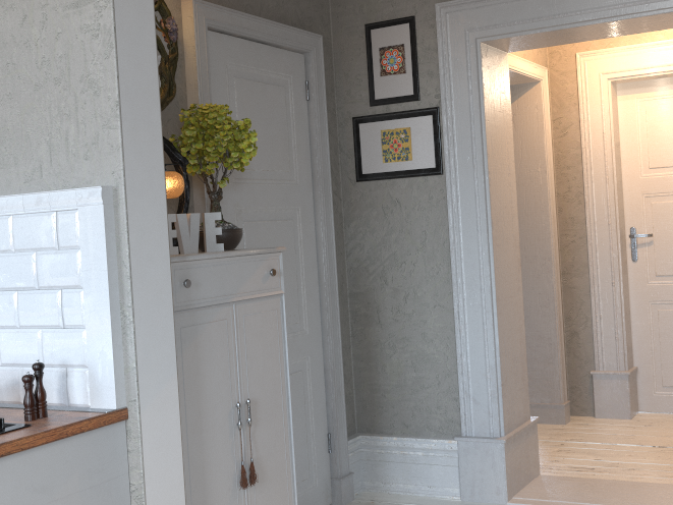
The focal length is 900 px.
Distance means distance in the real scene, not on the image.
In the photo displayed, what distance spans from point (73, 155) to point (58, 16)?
0.43 meters

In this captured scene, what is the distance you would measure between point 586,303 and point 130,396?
12.4ft

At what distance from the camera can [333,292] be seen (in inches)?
175

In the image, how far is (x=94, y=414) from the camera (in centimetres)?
271

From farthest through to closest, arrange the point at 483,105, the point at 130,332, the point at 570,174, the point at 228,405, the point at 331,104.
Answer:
the point at 570,174 > the point at 331,104 > the point at 483,105 > the point at 228,405 > the point at 130,332

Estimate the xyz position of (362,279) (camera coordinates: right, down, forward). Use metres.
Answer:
(0.14, 0.14, 4.62)

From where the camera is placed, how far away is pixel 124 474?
278cm

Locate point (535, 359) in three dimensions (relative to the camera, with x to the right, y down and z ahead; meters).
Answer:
(1.29, 0.70, 5.77)

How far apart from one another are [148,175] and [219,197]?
64cm

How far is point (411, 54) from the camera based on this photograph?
4.39 m

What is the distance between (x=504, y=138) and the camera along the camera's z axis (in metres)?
4.43

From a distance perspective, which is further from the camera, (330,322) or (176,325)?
(330,322)

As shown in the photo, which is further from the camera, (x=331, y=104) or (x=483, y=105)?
(x=331, y=104)

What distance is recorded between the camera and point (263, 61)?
4097mm

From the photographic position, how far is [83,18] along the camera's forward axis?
9.16 ft

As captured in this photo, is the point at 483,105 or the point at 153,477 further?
the point at 483,105

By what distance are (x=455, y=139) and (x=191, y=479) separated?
6.80ft

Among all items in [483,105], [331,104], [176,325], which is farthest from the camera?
[331,104]

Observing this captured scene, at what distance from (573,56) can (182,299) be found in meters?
3.74

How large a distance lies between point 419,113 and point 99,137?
1.98 metres

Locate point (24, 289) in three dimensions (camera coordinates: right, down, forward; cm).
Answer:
(-97, 11, 293)

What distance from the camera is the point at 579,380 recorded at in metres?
5.88

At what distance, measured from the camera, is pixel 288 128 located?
4.26 m
